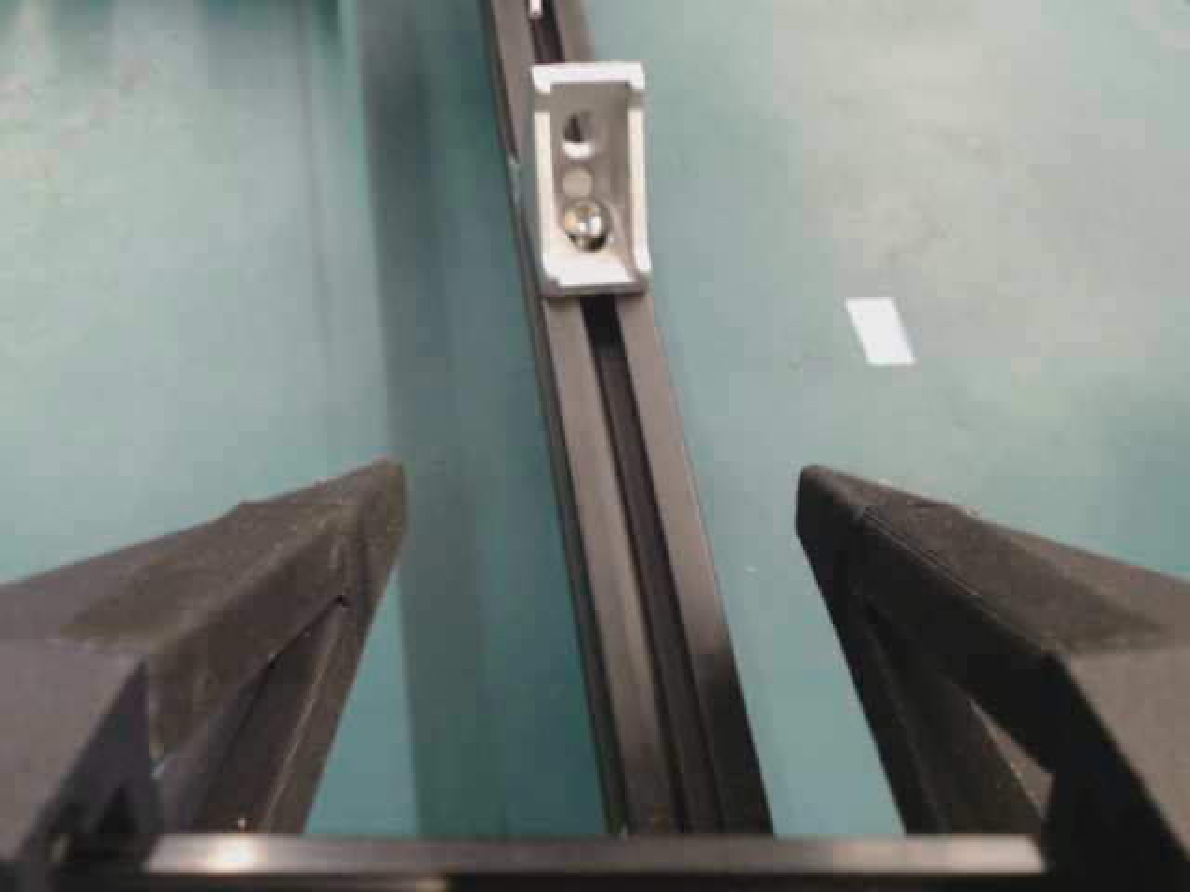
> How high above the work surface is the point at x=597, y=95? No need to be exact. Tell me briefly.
It's 60 millimeters up.
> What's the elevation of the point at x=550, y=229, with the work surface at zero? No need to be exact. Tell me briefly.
Its height is 41 millimeters.
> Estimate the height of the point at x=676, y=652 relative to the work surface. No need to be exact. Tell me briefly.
It's 33 millimeters up.
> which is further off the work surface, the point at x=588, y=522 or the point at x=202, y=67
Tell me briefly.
It's the point at x=588, y=522.
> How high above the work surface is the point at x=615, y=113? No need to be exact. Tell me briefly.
It's 56 millimeters up.
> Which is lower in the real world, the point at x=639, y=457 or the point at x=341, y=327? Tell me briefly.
The point at x=341, y=327 is lower.
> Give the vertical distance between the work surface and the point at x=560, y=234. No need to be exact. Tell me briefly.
Its height is 40 millimeters.
